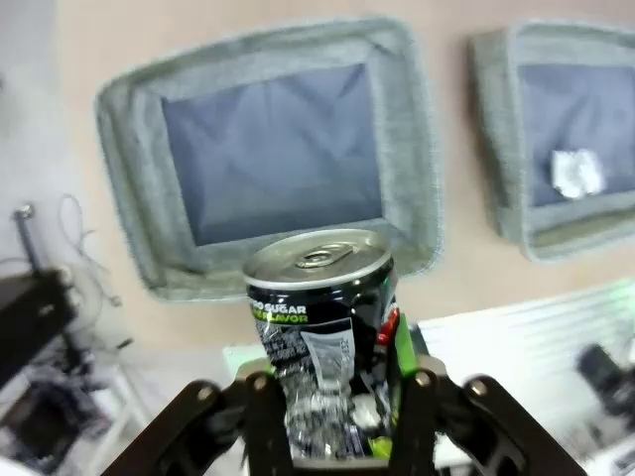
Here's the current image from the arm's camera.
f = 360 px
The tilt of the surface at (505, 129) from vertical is 10 deg.
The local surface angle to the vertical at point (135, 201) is 5 deg.
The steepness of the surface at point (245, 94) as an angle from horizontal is 3 deg.
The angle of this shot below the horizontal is 71 deg.
